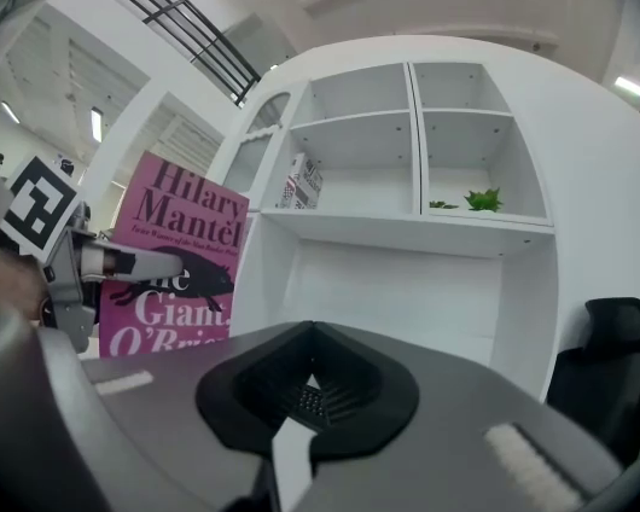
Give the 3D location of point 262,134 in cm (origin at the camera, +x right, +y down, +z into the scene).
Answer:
(-21.0, -43.9, 55.4)

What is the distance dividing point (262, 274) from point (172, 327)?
1.156 feet

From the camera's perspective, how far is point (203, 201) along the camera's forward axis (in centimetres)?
20.2

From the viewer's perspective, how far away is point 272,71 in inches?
66.31

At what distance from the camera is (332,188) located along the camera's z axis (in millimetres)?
691

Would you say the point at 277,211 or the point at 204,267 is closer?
the point at 204,267

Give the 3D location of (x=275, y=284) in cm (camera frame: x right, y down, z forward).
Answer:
(-14.3, 9.4, 58.4)

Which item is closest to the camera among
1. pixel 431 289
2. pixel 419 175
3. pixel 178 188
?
pixel 178 188

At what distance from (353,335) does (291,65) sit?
2684 mm

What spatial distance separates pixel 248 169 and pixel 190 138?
248.8 centimetres

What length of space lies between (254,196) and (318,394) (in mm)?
598

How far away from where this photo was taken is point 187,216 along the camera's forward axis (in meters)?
0.19

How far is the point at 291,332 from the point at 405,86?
861 mm

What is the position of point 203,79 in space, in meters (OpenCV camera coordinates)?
(-1.227, -1.808, 1.153)

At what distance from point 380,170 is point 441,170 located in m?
0.22

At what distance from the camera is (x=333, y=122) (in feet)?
1.51

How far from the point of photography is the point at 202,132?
61.14 inches

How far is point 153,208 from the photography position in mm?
153

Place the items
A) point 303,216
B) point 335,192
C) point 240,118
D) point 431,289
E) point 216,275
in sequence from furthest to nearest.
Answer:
point 240,118, point 335,192, point 431,289, point 303,216, point 216,275

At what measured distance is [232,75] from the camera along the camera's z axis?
153.5 cm

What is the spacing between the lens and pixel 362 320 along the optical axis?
22.13 inches

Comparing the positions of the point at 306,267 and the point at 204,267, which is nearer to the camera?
the point at 204,267

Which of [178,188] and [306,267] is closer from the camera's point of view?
[178,188]
